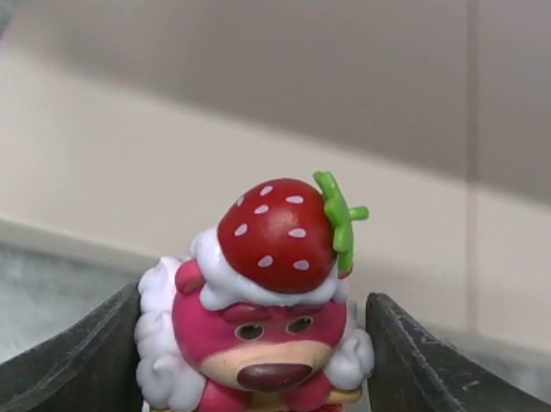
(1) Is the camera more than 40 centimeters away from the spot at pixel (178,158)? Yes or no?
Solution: no
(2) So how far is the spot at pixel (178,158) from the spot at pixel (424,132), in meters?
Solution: roughly 0.125 meters
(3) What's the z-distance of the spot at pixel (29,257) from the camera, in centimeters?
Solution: The spot at pixel (29,257) sits about 24.8 centimeters away.
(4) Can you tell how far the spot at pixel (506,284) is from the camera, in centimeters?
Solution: Approximately 26.7 centimeters.
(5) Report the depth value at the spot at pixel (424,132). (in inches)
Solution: I'd say 11.7 inches.
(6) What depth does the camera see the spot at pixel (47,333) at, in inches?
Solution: Maybe 9.3 inches.
